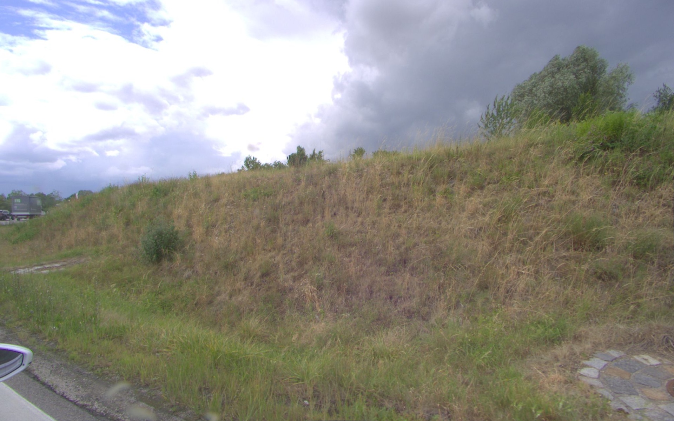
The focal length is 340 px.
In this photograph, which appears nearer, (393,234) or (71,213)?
(393,234)

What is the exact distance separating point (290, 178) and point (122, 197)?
1065 cm

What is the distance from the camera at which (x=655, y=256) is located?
477cm

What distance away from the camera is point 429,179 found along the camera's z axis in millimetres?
8421

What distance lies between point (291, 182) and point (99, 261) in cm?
594

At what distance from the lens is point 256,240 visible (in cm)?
890

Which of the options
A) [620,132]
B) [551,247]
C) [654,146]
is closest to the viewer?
[551,247]

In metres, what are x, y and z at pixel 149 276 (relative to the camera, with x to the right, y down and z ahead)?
(-4.91, 1.51, 9.01)

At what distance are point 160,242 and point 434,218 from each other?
24.2ft

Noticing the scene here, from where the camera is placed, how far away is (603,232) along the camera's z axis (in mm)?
5371

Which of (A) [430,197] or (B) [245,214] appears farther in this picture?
(B) [245,214]

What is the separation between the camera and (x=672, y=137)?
6.80m

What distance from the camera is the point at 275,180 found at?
11.9 metres

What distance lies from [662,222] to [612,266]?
1434 mm

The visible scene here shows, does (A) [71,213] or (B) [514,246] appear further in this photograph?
(A) [71,213]

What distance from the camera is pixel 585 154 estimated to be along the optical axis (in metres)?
7.37

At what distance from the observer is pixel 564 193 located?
21.8 feet

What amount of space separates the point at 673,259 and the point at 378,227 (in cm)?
474

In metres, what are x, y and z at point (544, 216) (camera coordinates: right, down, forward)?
(3.81, -0.01, 6.33)

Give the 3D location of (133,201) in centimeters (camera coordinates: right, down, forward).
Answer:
(-910, -68, 1536)

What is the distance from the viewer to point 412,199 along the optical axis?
26.7ft

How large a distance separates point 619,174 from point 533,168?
1496mm

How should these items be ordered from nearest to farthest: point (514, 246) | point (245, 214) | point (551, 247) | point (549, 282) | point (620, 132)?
1. point (549, 282)
2. point (551, 247)
3. point (514, 246)
4. point (620, 132)
5. point (245, 214)
